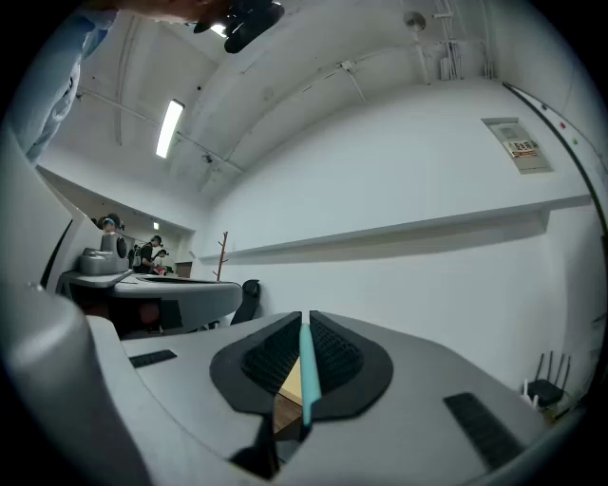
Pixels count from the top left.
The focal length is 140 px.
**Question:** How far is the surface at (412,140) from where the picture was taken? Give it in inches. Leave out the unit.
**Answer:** 32.4

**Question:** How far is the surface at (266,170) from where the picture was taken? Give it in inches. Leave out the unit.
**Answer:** 79.9

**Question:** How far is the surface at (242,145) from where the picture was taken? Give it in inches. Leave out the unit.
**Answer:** 80.9

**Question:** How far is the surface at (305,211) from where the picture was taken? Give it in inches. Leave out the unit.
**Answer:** 49.8

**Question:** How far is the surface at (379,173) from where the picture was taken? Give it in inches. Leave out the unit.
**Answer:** 36.8

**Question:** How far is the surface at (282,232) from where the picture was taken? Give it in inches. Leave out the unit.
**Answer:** 53.8

